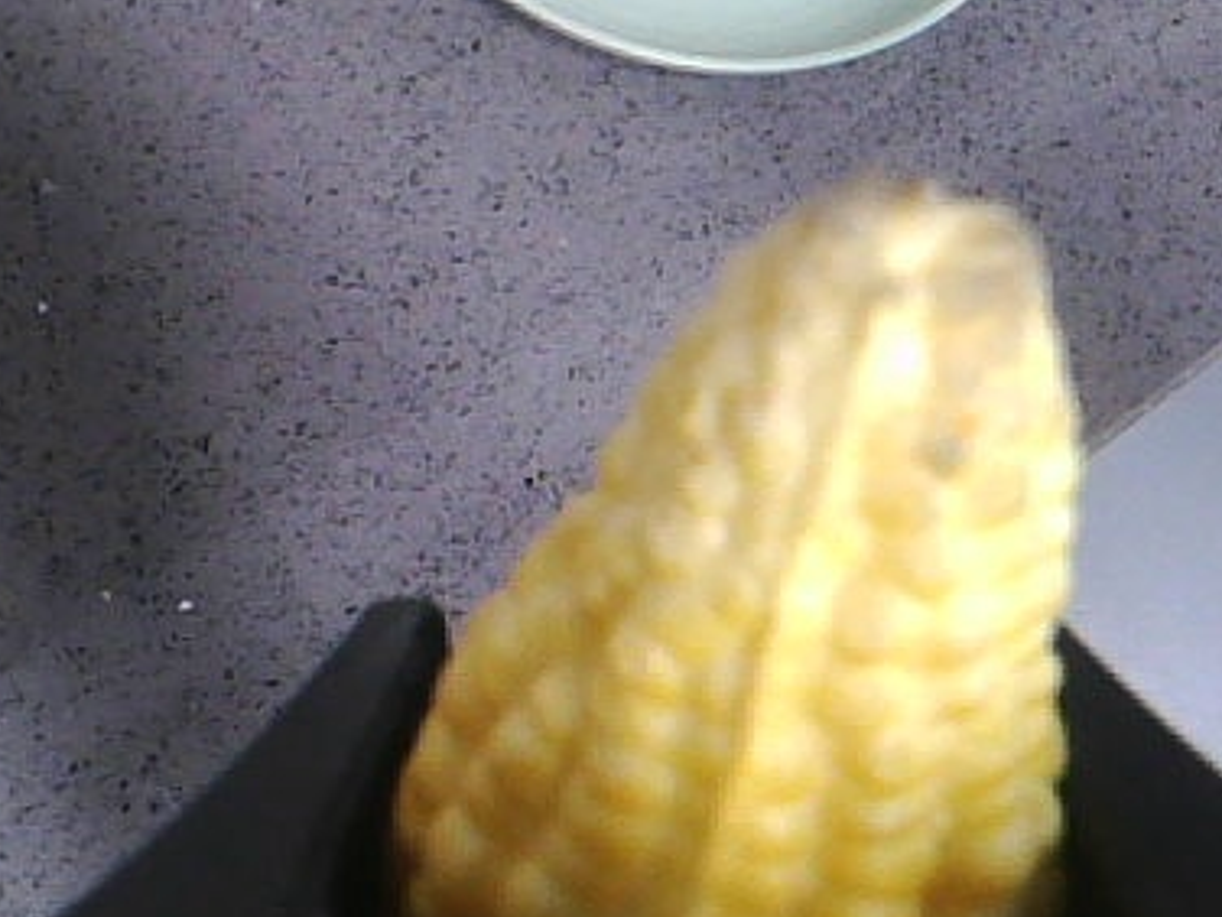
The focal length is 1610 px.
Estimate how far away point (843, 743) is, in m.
0.09
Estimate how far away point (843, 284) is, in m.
0.09
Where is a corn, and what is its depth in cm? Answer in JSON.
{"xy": [732, 817], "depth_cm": 8.4}
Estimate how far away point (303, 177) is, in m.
0.39
